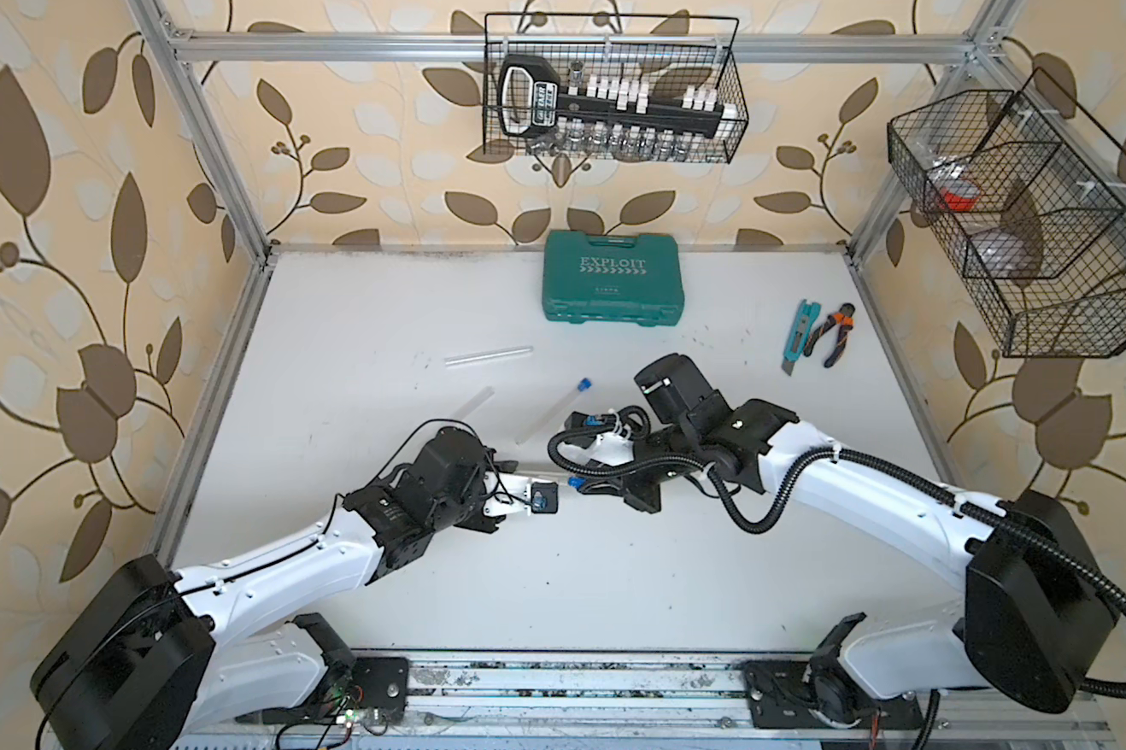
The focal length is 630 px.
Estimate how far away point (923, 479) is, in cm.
48.7
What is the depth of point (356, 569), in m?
0.571
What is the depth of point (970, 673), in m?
0.497
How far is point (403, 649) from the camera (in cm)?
79.4
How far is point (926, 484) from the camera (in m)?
0.483
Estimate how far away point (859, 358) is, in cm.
107.1
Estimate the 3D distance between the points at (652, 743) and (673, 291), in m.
0.660
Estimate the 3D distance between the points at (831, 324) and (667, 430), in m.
0.555
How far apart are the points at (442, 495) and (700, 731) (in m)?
0.423
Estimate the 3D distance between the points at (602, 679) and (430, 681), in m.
0.211
